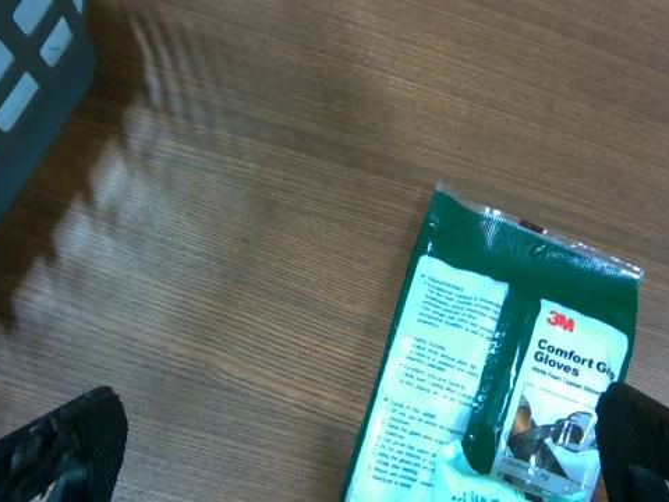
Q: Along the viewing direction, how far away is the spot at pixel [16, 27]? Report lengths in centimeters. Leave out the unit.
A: 18.8
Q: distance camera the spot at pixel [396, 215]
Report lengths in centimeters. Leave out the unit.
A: 26.6
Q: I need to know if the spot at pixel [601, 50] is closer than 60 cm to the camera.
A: Yes
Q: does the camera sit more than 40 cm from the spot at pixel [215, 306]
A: No
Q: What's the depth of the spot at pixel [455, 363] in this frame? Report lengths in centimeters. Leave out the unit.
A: 23.1
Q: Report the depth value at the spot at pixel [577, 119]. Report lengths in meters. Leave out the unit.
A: 0.290
